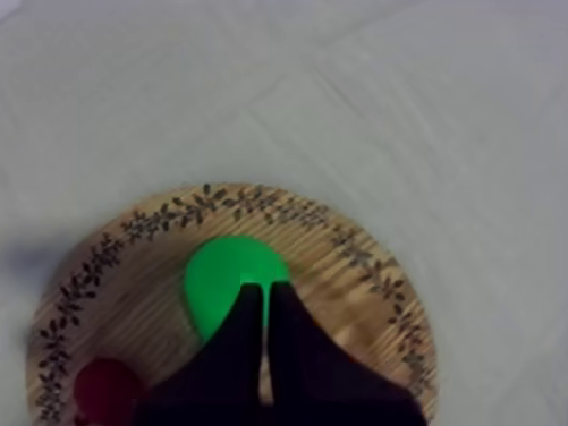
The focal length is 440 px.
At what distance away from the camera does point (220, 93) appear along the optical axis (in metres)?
0.356

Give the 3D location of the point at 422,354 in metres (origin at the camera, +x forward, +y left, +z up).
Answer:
(0.337, -0.116, -0.116)

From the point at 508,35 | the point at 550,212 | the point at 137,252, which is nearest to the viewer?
the point at 137,252

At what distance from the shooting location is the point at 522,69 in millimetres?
432

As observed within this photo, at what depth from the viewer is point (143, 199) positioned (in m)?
0.326

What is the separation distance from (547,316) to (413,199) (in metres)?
0.191

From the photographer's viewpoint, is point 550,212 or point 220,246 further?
point 550,212

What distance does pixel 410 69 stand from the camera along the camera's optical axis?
40.0 centimetres

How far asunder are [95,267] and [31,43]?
0.702 feet

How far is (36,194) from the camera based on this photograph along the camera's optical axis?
1.009ft

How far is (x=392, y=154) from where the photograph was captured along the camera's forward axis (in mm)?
377

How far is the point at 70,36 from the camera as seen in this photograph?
334 millimetres

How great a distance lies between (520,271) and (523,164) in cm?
11.0

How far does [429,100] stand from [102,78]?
299mm

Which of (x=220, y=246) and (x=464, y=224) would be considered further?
(x=464, y=224)

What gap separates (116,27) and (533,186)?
43.2cm

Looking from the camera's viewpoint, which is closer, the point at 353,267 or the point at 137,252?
the point at 137,252

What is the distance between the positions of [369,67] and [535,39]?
25.5 cm

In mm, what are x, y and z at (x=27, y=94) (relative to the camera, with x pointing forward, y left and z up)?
(317, 217, 102)

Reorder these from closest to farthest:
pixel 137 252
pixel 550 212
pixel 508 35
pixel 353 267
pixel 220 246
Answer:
pixel 220 246 < pixel 137 252 < pixel 353 267 < pixel 550 212 < pixel 508 35

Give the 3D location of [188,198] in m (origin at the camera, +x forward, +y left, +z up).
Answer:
(0.325, 0.071, 0.011)

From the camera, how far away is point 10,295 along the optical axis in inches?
11.40

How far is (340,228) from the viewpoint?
0.345 m
